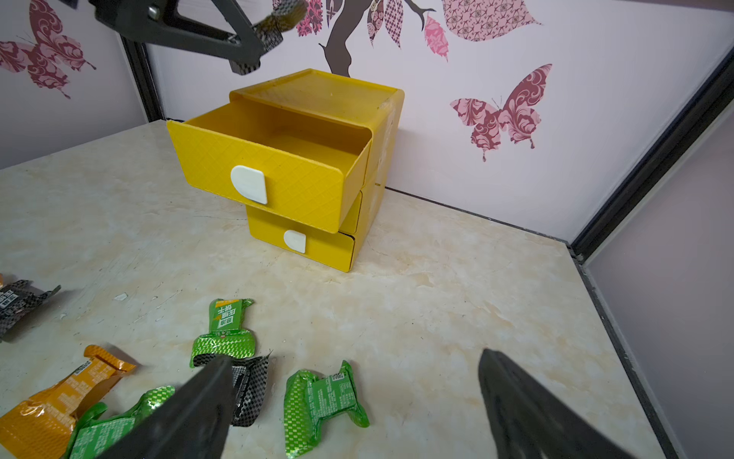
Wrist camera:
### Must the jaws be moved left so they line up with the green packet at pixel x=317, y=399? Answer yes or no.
yes

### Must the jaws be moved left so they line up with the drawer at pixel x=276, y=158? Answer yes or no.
yes

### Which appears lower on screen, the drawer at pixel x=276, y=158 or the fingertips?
the fingertips

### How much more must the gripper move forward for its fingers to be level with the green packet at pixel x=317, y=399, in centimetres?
10.0 cm

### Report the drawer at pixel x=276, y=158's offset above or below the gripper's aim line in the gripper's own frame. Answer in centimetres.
up by 3.2 cm

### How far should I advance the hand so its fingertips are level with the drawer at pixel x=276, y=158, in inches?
6.5 in

